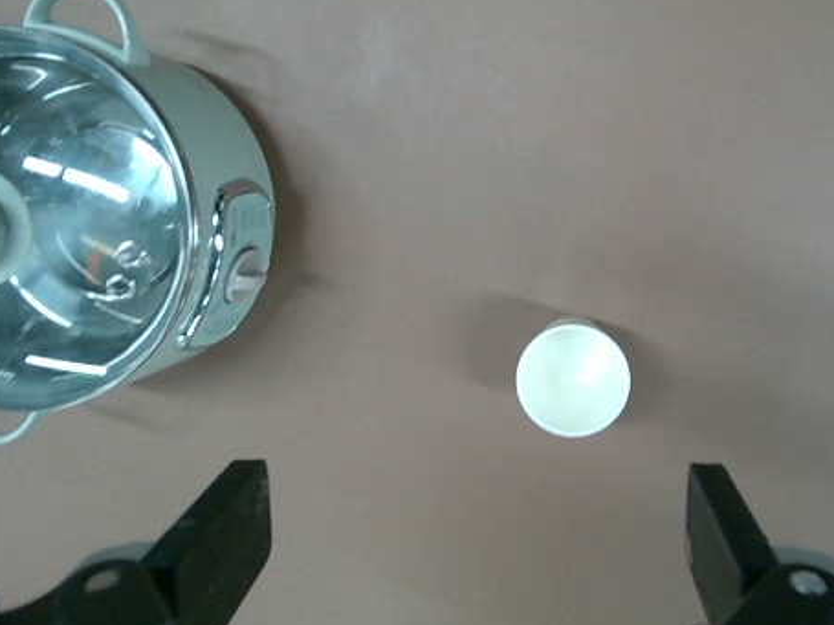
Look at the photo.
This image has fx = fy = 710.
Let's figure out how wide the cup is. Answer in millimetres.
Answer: about 77mm
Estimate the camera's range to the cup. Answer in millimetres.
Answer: about 487mm
